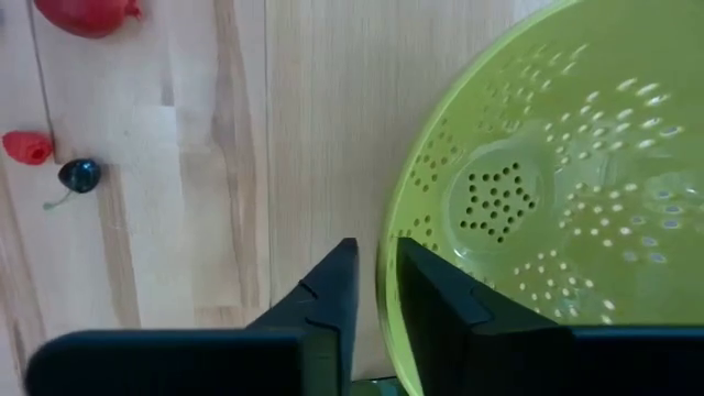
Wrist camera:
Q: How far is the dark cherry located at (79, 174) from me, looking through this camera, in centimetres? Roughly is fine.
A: 26 cm.
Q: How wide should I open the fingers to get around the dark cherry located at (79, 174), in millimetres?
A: 25 mm.
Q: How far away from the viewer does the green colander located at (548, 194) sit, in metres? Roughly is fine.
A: 0.17 m.
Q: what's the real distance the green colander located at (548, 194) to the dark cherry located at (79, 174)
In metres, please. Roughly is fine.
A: 0.30 m.
